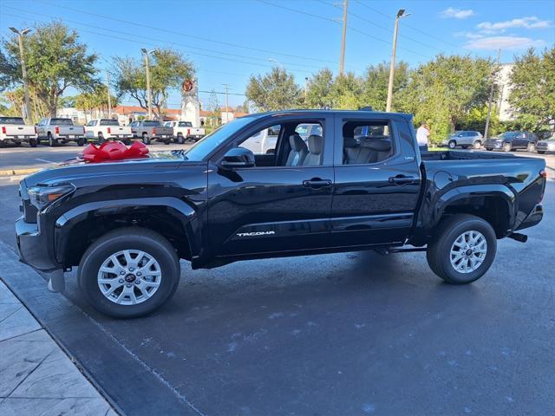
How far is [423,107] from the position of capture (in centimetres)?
3066

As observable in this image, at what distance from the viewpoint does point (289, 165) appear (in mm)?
4215

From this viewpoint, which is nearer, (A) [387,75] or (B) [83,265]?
(B) [83,265]

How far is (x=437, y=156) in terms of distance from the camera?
217 inches

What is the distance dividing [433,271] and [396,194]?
1.24 m

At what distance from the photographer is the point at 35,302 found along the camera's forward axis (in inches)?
155

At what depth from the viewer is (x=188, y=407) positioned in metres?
2.54

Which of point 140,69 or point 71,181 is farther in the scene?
point 140,69

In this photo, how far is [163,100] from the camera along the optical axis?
1779 inches

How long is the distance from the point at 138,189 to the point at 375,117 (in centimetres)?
246

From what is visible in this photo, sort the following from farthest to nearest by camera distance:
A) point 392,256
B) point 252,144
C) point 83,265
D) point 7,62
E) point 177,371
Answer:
point 7,62 > point 252,144 > point 392,256 > point 83,265 > point 177,371

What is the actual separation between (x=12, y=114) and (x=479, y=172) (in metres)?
93.3

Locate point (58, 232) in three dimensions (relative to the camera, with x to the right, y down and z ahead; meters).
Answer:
(-1.75, 0.20, 3.33)

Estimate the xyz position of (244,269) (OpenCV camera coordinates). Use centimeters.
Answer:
(-40, 74, 499)

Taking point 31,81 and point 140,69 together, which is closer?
point 31,81

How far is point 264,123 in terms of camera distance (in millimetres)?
3963

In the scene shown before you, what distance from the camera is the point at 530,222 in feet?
15.8

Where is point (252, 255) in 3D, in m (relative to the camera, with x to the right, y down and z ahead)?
(-0.23, 0.45, 3.95)

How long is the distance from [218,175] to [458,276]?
9.32 feet

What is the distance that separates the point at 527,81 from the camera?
130ft

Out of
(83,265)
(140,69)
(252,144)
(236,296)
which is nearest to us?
(83,265)

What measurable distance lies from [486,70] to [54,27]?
42313 mm

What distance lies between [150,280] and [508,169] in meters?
3.88
